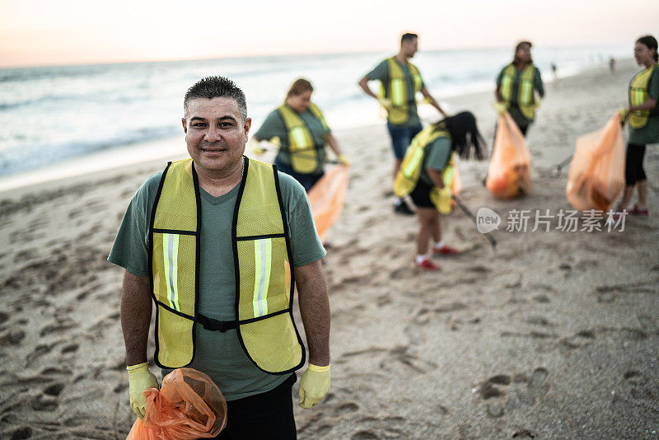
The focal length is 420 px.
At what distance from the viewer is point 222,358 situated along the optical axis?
1.39m

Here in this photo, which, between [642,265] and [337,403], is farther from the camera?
[642,265]

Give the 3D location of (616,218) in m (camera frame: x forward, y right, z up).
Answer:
(4.02, 2.74, 0.01)

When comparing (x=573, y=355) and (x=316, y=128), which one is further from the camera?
(x=316, y=128)

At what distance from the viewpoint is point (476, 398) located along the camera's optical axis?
2.33 metres

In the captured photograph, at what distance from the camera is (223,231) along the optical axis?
130 cm

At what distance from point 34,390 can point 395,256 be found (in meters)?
2.92

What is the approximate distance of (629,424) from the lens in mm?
2043

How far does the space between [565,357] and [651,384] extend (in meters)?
0.41

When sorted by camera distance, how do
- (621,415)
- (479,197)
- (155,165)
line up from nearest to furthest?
(621,415) → (479,197) → (155,165)

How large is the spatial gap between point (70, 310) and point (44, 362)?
66cm

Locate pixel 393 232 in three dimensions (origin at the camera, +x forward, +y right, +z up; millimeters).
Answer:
(4469, 677, -135)

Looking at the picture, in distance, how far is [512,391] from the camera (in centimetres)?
234

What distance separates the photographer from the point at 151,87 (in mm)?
23297

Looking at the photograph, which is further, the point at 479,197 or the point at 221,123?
the point at 479,197

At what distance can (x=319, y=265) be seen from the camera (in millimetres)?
1446

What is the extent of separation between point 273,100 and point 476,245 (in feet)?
46.0

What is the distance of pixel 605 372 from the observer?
7.76ft

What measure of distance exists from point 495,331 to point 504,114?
110 inches

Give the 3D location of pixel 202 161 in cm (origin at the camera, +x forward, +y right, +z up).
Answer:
(128, -39, 18)

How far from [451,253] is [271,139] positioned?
6.38 ft

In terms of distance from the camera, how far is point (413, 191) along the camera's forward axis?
3529 millimetres

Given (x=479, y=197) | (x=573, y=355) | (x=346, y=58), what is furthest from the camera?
(x=346, y=58)
